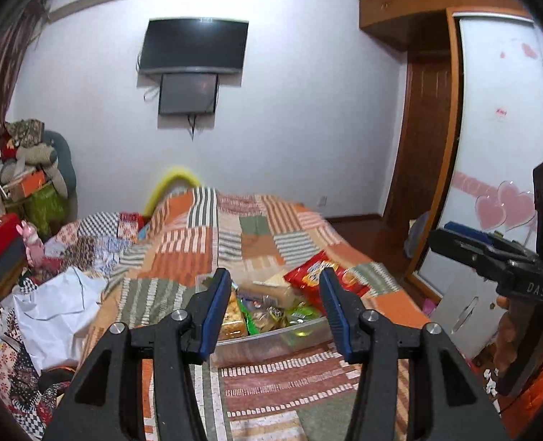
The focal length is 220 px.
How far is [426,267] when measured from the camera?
123.2cm

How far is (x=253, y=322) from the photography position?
29.7 cm

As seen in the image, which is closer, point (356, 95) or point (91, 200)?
point (91, 200)

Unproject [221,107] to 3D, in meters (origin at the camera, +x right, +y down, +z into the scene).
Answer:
(-0.361, -0.799, 1.399)

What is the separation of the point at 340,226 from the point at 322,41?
1.757m

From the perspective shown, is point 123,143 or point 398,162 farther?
point 398,162

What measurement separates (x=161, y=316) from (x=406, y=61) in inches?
110.89

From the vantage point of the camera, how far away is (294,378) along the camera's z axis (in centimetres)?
25.9

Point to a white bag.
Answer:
(56,308)

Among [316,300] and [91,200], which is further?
[91,200]

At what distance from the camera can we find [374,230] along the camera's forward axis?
215.6cm

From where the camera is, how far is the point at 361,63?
154.7 cm

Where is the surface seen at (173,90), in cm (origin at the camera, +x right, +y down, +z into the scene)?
(-65.1, -84.8, 116.3)

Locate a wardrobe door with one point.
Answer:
(498, 164)

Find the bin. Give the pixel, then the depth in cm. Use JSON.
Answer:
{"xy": [275, 338], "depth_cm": 27.2}

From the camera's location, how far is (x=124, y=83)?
1.057 m

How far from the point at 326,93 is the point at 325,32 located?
1.931 ft

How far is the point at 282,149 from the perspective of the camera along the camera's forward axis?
5.567ft

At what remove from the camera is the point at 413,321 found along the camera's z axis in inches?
14.06

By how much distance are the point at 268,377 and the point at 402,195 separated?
7.516ft
